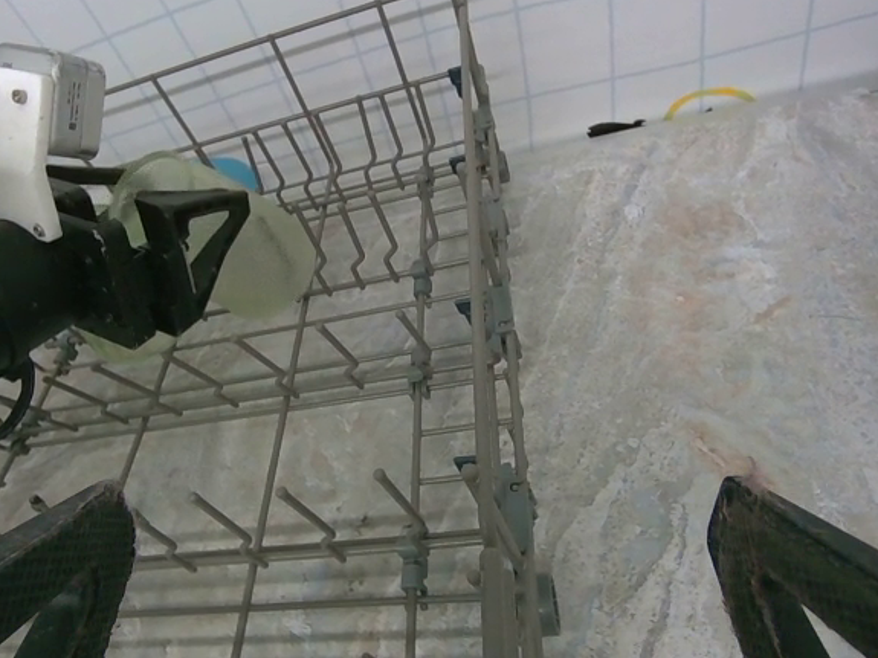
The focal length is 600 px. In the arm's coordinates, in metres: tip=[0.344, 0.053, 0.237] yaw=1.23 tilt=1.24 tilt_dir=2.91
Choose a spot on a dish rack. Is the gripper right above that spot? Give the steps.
Dish rack: pixel (318, 461)
Going straight down, the gripper lands: below the image
Gap right in the image ~ -0.138 m
Gap up in the image ~ 0.149 m
Image right, in the arm's axes = (cos(yaw), sin(yaw)) = (cos(1.23), sin(1.23)) = (0.334, 0.942)
Image up, in the arm's axes = (-sin(yaw), cos(yaw)) = (-0.942, 0.334)
Move = gap right * image right + gap up * image up = -0.138 * (0.334, 0.942) + 0.149 * (-0.942, 0.334) = (-0.186, -0.080) m
Goal = tip + move = (0.344, 0.053) + (-0.186, -0.080) = (0.158, -0.027) m
Length of the move = sqrt((-0.186)**2 + (-0.080)**2) = 0.202 m
Lined up (within 0.02 m)? 0.202 >= 0.02, so no
